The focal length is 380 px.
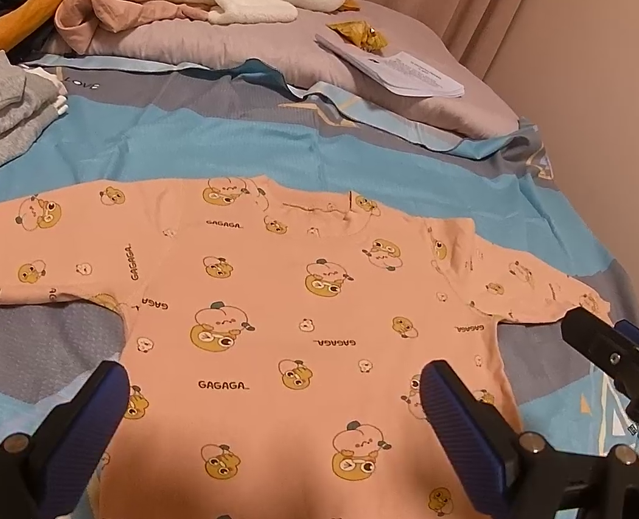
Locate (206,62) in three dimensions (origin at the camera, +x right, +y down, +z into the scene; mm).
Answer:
(-182, -331, 541)

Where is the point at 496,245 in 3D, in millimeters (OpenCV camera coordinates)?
(254, -20, 493)

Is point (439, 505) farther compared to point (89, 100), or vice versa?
point (89, 100)

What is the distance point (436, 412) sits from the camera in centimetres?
10.6

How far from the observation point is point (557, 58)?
1.123 m

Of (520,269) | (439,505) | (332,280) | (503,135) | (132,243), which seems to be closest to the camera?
(439,505)

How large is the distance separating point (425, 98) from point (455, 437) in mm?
700

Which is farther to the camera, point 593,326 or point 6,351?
point 6,351

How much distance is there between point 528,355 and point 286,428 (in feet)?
0.965

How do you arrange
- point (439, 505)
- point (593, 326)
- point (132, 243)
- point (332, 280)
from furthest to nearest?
point (332, 280), point (132, 243), point (439, 505), point (593, 326)

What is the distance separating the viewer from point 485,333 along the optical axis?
0.361 m

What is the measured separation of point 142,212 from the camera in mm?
314

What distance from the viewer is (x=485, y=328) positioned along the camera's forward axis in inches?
14.41

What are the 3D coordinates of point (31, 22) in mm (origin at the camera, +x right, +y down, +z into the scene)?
(-449, -390, 374)

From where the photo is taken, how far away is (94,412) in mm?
81

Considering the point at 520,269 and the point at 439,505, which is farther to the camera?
the point at 520,269

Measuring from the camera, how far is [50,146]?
0.335 metres

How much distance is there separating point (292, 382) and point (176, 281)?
122mm

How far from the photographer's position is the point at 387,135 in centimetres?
59.6

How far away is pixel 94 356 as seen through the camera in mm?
219

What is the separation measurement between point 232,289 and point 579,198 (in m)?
1.334

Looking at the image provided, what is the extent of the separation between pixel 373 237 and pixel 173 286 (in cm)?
21.8

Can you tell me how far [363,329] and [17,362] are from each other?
0.275 m
